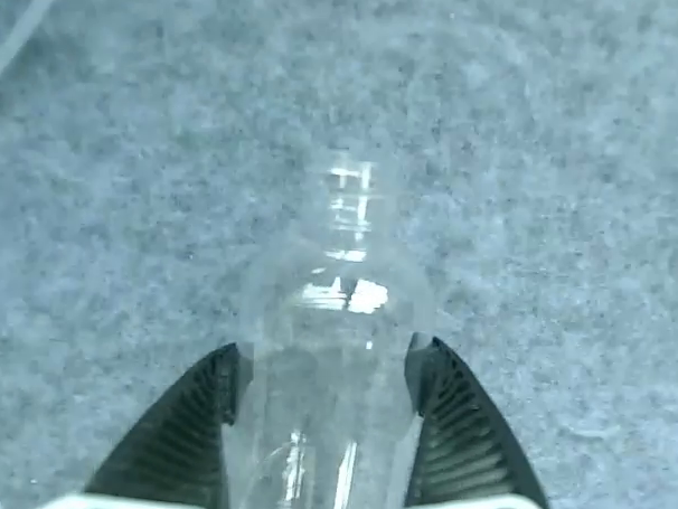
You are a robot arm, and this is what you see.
Input: What distance is the spot at pixel <5, 374> from the camera at?
Output: 13.6 centimetres
Input: depth of the spot at pixel <589, 446>
Output: 15.0 centimetres
Input: For this image, is the spot at pixel <527, 11> less than 8 centimetres away from the camera? Answer yes or no.
Output: no
Input: Calculate the distance from the spot at pixel <589, 446> to the spot at pixel <298, 47>.
Output: 14.1 centimetres
Input: Tell me the distance between the camera and the spot at pixel <173, 317>.
Output: 13.6 centimetres
Input: Find the depth of the spot at pixel <95, 354>.
Output: 13.6 centimetres
